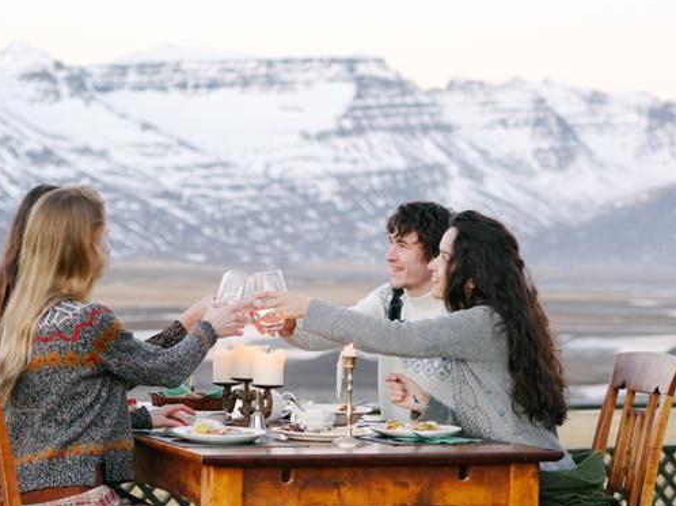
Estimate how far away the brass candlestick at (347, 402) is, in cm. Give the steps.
Opposite edges: (349, 345), (345, 447)
Physical span ≈ 24.0 cm
Span in pixels = √((349 − 345)² + (447 − 345)²) = 102 px
Focal length ≈ 1420 px
Distance = focal length × physical span / span in pixels = 1420 × 24.0 / 102 = 334.1 cm
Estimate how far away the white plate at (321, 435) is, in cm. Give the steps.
Opposite edges: (272, 435), (360, 436)
Physical span ≈ 20.7 cm
Span in pixels = √((360 − 272)² + (436 − 435)²) = 88 px
Distance = focal length × physical span / span in pixels = 1420 × 20.7 / 88 = 334.0 cm
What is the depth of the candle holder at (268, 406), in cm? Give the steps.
Opposite edges: (264, 384), (263, 429)
Physical span ≈ 12.1 cm
Span in pixels = √((264 − 263)² + (429 − 384)²) = 45 px
Distance = focal length × physical span / span in pixels = 1420 × 12.1 / 45 = 381.8 cm
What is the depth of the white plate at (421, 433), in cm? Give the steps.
Opposite edges: (373, 432), (460, 432)
Physical span ≈ 20.6 cm
Span in pixels = 460 − 373 = 87 px
Distance = focal length × physical span / span in pixels = 1420 × 20.6 / 87 = 336.2 cm
